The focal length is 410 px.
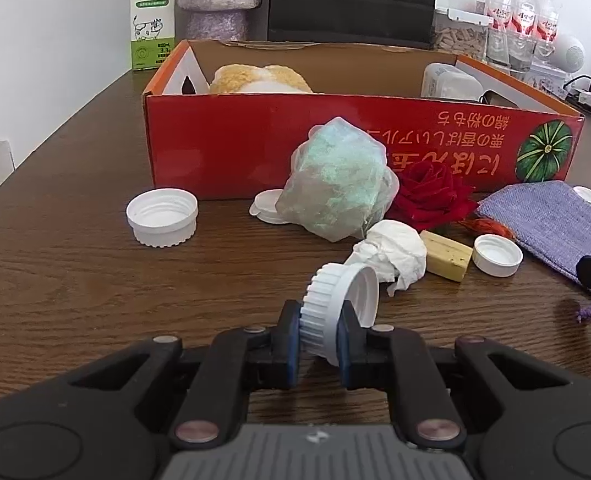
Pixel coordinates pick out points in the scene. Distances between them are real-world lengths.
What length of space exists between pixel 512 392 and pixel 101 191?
10.86 inches

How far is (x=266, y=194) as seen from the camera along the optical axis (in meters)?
0.25

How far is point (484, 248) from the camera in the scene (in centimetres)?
21.4

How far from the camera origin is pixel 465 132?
25.2 cm

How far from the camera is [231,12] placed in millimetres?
543

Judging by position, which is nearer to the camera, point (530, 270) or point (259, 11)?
point (530, 270)

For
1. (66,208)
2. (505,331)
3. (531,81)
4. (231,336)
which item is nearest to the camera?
(231,336)

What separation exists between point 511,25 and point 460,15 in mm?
154

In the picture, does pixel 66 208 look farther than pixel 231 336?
Yes

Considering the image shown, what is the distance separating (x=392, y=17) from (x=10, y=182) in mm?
556

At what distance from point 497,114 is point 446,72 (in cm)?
12.8

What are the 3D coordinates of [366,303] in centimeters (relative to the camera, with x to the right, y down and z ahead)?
(2.7, 2.4, 15.5)

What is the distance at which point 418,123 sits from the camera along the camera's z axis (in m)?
0.24

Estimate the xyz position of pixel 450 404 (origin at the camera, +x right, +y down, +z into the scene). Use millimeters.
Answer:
(27, 30, 66)

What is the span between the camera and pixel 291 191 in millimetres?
215

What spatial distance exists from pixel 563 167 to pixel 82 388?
354 mm

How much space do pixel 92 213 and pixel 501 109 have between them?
0.28 meters

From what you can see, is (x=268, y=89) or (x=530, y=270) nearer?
(x=530, y=270)

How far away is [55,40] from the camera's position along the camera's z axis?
623 mm

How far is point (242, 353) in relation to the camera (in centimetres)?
8.8

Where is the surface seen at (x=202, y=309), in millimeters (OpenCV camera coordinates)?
(-43, 32, 185)

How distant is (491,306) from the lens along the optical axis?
19.2cm

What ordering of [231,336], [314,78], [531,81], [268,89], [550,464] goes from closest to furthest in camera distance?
[550,464]
[231,336]
[268,89]
[314,78]
[531,81]
